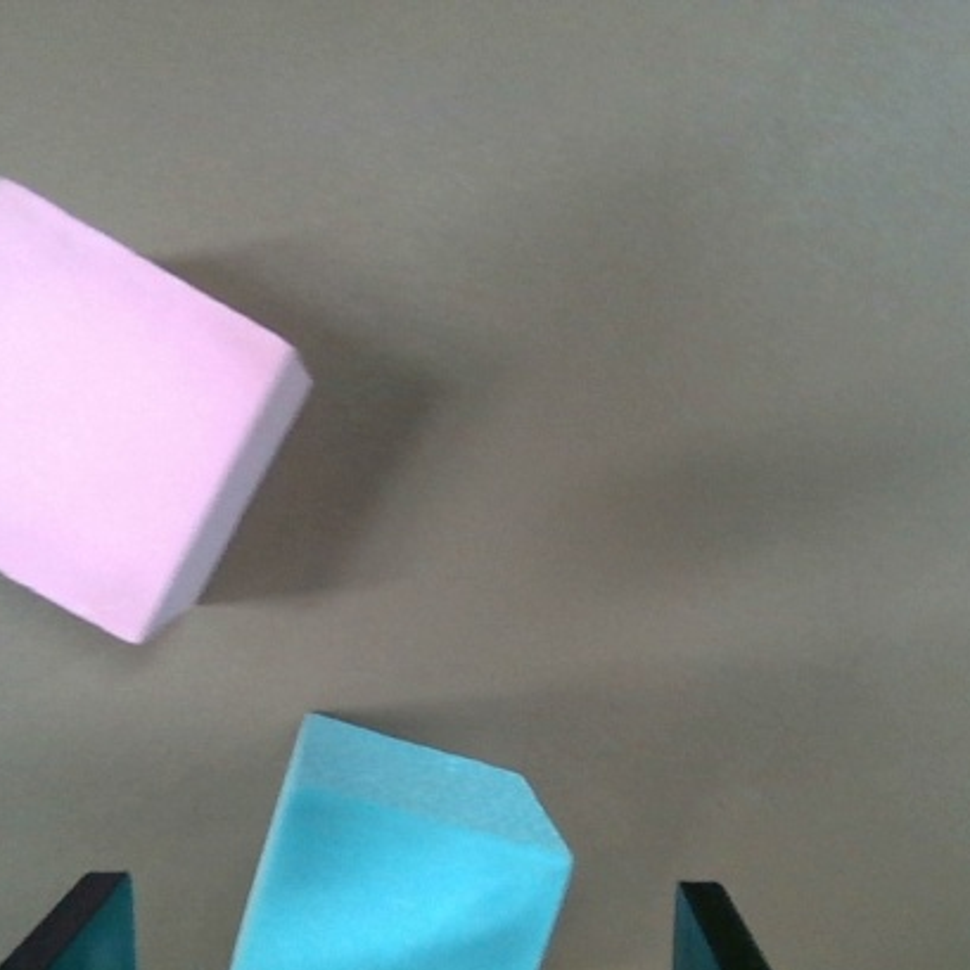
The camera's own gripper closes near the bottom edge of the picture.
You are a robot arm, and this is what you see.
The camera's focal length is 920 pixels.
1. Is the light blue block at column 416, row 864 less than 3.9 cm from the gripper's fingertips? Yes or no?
yes
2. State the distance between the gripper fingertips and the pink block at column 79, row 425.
10.7 cm
